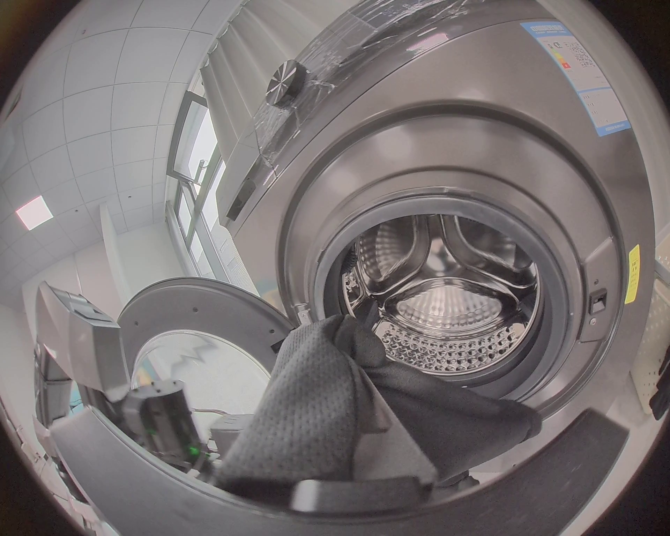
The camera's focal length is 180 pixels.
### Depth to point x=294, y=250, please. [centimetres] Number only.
25.3

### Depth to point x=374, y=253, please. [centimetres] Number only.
51.0

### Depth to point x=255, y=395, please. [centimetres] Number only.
23.6

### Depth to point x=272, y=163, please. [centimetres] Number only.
20.0

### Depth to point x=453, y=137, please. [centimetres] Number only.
10.5

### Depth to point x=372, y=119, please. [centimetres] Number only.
12.5

